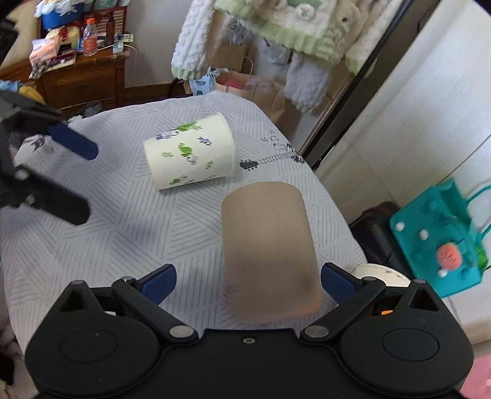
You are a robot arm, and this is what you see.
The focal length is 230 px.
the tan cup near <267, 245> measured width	7.0 centimeters
